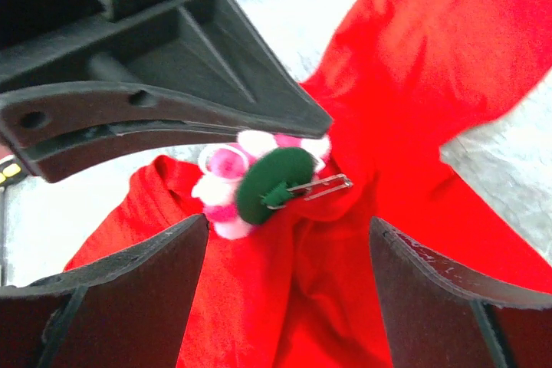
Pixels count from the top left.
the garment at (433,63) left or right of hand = right
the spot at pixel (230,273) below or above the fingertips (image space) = below
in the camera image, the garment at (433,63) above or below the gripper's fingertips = above
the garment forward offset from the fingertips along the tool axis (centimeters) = 13.2
